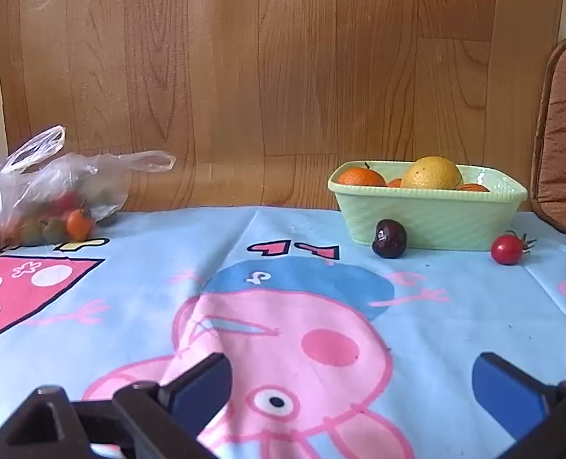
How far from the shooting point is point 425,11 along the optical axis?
16.65 inches

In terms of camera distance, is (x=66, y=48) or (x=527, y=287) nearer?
(x=527, y=287)

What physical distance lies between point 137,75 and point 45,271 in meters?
0.28

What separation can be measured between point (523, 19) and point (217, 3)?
1.164 ft

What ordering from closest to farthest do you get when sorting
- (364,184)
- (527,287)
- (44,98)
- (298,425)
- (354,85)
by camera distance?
(298,425) → (527,287) → (364,184) → (354,85) → (44,98)

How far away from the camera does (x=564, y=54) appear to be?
0.42 m

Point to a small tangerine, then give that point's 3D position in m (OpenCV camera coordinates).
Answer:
(360,176), at (0.064, -0.045, 0.357)

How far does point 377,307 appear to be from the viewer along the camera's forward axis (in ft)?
0.86

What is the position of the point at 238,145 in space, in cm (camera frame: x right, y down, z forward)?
(-5.6, -10.3, 52.8)

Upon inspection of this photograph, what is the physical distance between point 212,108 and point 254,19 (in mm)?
119

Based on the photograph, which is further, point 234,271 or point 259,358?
point 234,271

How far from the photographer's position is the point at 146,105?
1.726ft

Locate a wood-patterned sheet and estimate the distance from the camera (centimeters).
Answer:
(289, 31), 46.1 centimeters

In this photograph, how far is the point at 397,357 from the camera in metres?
0.21

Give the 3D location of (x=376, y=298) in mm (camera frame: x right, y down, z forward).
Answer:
(60, 45, 275)

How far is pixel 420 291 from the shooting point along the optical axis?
0.913 feet

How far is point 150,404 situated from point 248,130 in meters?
0.46

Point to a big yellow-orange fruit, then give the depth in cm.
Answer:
[433, 173], 36.3 cm

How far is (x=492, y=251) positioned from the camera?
0.31 metres

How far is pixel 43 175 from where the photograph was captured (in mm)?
409
